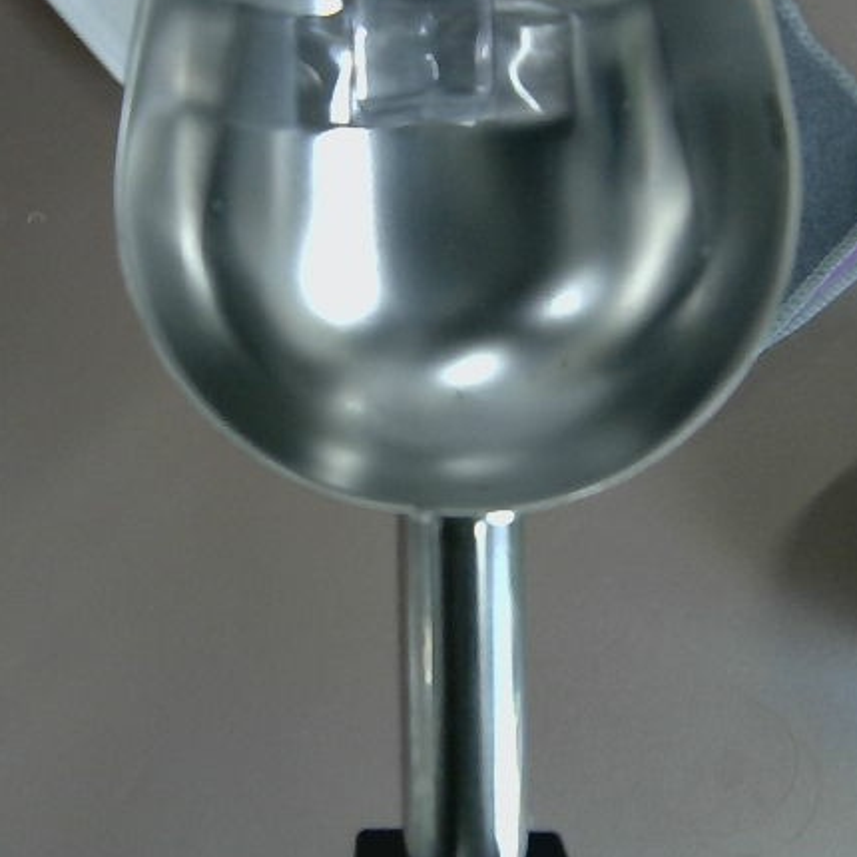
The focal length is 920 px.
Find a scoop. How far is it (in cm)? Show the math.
Location: (459, 168)
Opposite edges: (182, 382), (734, 382)
Size in the image = 734 − 182 = 552 px
True size ≈ 7.7 cm
Distance = focal length × true size / size in the image = 920 × 7.7 / 552 = 12.8 cm
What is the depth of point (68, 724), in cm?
34.4
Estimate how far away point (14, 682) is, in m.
0.340
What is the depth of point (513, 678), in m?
0.114
